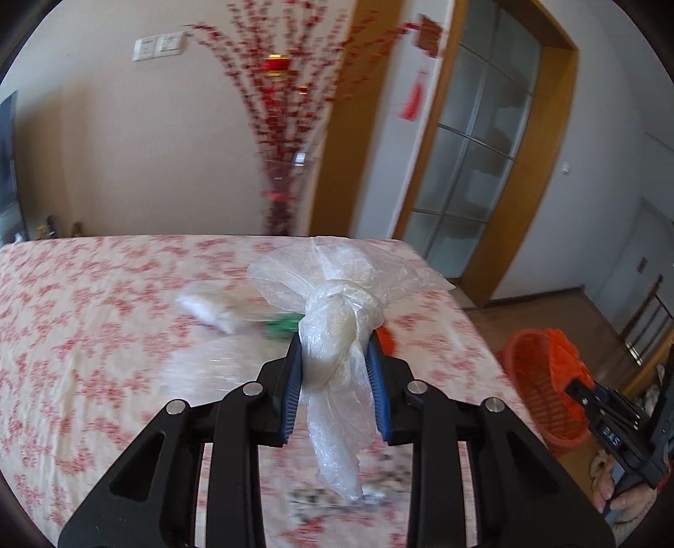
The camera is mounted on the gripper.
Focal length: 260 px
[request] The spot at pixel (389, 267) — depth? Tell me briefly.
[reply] The spot at pixel (389, 267) sits about 0.14 m away.
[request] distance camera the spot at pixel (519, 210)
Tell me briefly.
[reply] The depth is 1.34 m.
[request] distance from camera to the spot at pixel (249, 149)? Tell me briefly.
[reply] The depth is 0.74 m.
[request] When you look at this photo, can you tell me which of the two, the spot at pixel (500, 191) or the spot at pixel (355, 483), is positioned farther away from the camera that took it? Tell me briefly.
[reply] My answer is the spot at pixel (500, 191).
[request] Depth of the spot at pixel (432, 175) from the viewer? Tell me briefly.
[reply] Its depth is about 1.30 m.
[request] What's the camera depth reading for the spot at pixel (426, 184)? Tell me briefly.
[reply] Close to 1.33 m.
